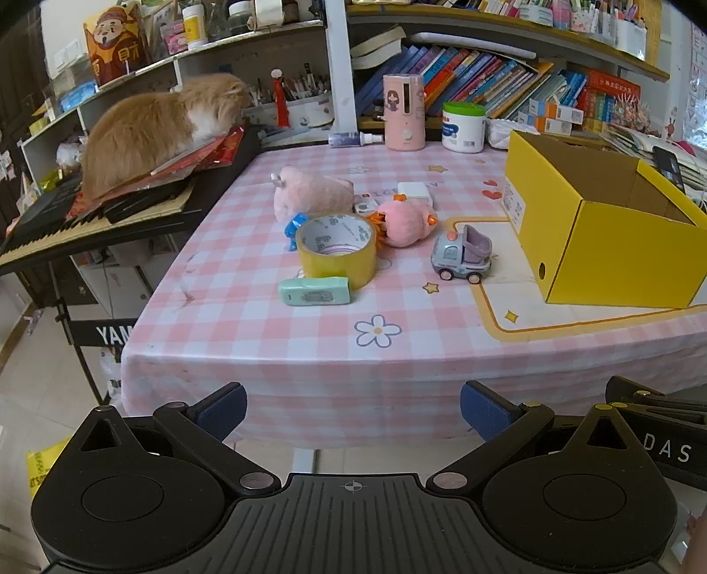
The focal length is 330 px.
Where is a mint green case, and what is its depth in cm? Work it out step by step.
Location: (315, 292)
Opposite edges: (279, 292), (350, 291)
Span in pixels = √((350 − 279)² + (292 − 291)²) = 71 px
Actual span ≈ 6.6 cm
Depth = focal length × actual span / span in pixels = 330 × 6.6 / 71 = 30.7 cm
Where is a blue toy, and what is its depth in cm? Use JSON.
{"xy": [295, 228], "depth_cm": 35.2}
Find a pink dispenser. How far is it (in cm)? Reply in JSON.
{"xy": [404, 113], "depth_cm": 55.9}
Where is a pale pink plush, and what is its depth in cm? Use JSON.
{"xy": [309, 192], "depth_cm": 36.3}
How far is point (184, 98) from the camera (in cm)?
52.9
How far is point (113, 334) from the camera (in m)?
0.881
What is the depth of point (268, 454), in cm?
92.0
